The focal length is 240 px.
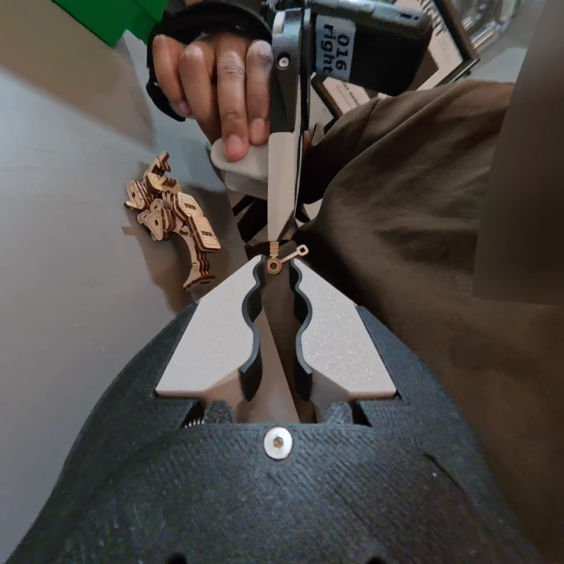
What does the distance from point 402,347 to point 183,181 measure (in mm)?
235

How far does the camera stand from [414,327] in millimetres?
192

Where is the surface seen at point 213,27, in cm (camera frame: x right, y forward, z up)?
(-4.6, 15.9, 17.0)

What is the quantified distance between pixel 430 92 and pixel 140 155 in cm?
32.1

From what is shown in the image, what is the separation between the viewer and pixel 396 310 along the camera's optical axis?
20.2 cm

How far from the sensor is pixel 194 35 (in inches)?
6.44

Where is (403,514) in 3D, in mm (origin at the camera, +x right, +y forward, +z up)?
(21, 41, -40)

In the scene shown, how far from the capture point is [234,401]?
2.74 inches

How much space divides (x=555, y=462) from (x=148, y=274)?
0.272 meters

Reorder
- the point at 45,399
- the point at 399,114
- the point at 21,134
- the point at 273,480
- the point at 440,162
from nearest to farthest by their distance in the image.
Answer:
1. the point at 273,480
2. the point at 45,399
3. the point at 21,134
4. the point at 440,162
5. the point at 399,114

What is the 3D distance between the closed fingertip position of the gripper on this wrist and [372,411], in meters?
0.107

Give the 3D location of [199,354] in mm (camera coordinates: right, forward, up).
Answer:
(-26, 74, -23)

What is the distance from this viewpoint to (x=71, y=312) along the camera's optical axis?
4.20 inches

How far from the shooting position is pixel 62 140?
0.475ft

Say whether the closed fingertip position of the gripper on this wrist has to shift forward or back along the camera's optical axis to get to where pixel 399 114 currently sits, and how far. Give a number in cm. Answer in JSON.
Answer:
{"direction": "forward", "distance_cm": 13.3}

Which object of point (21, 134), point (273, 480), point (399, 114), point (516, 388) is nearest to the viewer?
point (273, 480)

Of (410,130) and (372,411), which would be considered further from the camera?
(410,130)

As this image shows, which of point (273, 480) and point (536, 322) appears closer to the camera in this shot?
point (273, 480)

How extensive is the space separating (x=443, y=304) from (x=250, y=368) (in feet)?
0.606

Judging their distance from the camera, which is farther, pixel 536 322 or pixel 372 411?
pixel 536 322

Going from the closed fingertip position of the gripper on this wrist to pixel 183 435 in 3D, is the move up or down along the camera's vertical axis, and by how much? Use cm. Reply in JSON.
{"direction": "down", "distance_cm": 4.8}

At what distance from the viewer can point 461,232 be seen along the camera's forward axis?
0.205 meters

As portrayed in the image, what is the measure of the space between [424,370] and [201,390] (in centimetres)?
6.5

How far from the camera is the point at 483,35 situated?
208.8 cm

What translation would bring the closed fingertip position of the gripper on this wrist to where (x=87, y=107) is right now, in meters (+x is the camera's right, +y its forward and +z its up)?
(-0.144, 0.022, 0.115)

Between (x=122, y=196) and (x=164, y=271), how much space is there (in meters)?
0.060

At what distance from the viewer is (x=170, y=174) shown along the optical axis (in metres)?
0.218
